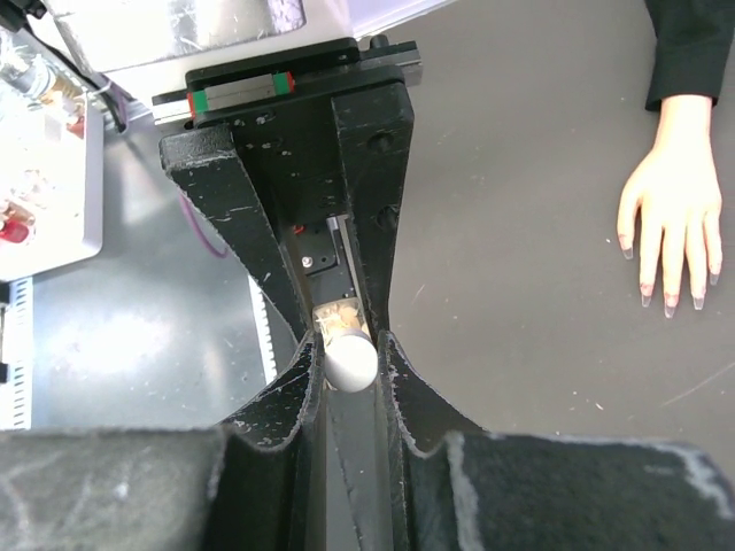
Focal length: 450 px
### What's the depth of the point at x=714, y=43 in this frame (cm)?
45.8 cm

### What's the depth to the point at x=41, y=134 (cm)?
69.2 cm

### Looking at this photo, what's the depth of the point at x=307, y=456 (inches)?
2.7 in

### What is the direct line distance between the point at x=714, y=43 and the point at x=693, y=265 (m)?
0.234 m

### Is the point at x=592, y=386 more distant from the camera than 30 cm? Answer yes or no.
yes

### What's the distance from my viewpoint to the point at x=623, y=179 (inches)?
19.8 in

